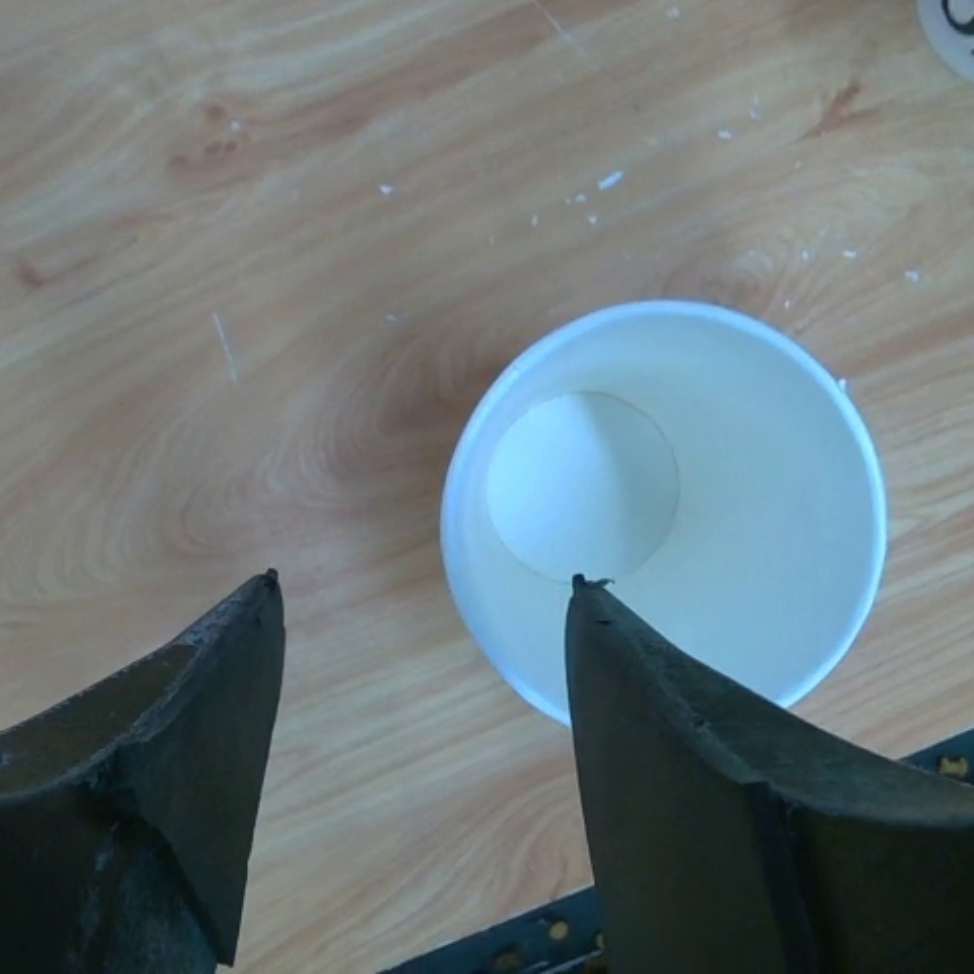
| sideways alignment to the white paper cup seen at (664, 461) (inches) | right by 2.9 |
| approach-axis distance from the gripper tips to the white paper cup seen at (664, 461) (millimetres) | 103 |
